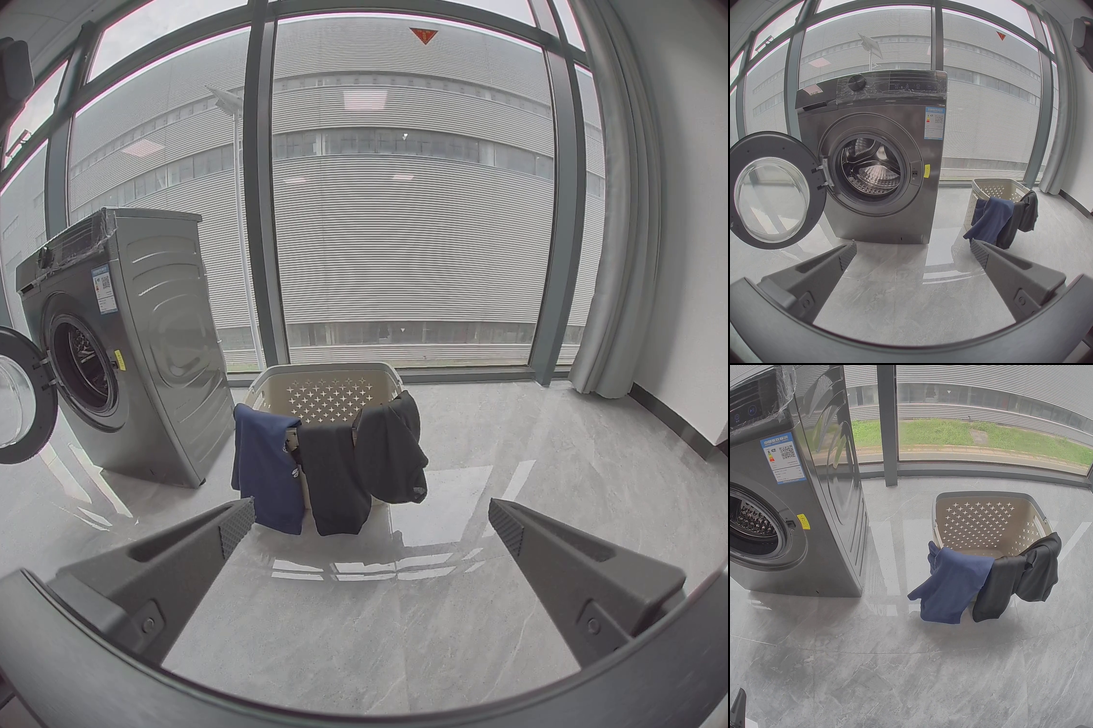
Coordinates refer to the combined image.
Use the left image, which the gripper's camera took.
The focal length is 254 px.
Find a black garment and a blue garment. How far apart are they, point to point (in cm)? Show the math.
Black garment: at (366, 459), depth ≈ 51.7 cm
Blue garment: at (265, 470), depth ≈ 50.5 cm
Offset in the image plane ≈ 21.6 cm
Depth offset = 51.7 - 50.5 = 1.2 cm
Straight-line distance = sqrt(offset in the image plane^2 + depth offset^2) = sqrt(21.6^2 + 1.2^2) = 21.6 cm
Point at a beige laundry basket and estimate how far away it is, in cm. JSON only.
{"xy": [325, 394], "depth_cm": 76.9}
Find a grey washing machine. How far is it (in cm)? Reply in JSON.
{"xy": [131, 332], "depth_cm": 46.0}
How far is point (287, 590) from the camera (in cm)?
45.9
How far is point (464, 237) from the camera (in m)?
1.08
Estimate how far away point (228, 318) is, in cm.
121.2
